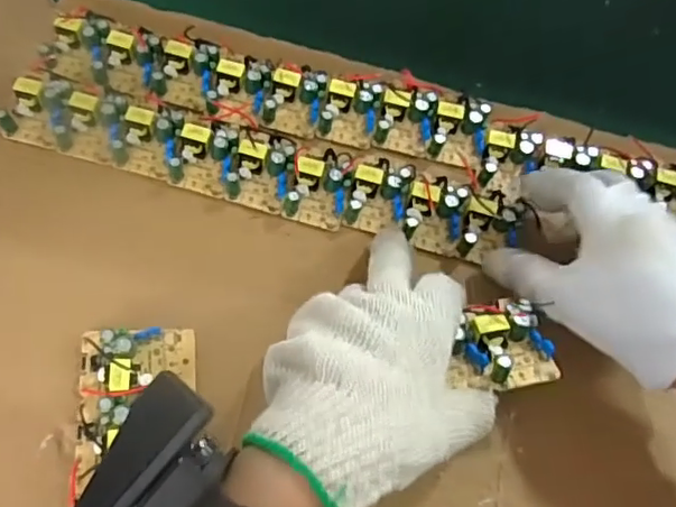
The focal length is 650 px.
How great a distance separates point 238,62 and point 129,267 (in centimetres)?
14.7

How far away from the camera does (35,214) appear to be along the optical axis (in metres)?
0.359

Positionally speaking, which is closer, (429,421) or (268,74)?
(429,421)

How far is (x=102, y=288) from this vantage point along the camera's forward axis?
0.348 meters

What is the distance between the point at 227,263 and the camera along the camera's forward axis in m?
0.368

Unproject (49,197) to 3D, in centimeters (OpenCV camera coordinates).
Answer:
(-16.8, -3.2, 36.5)

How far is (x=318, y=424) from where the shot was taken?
10.22 inches

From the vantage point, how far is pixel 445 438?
0.289m

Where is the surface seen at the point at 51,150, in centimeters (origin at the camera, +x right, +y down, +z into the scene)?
(-17.2, -6.1, 37.6)

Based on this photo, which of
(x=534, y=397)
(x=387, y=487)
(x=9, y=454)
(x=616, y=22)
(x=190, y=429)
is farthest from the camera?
(x=616, y=22)

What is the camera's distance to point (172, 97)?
0.402 metres

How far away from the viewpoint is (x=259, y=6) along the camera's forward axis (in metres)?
0.866

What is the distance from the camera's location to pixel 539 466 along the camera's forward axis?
1.160 feet

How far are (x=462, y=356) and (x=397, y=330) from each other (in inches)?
2.35

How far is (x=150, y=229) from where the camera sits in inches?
14.43

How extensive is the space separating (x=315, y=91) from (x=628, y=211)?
191mm

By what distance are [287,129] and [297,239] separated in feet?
0.247

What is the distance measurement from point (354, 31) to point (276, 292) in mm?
593

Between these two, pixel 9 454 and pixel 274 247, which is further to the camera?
pixel 274 247

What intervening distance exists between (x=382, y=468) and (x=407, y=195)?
180mm

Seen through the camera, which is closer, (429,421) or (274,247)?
(429,421)

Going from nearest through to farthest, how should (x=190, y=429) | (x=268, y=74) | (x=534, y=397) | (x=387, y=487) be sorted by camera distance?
(x=190, y=429) → (x=387, y=487) → (x=534, y=397) → (x=268, y=74)

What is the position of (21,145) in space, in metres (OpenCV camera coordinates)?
(-0.188, -0.064, 0.372)
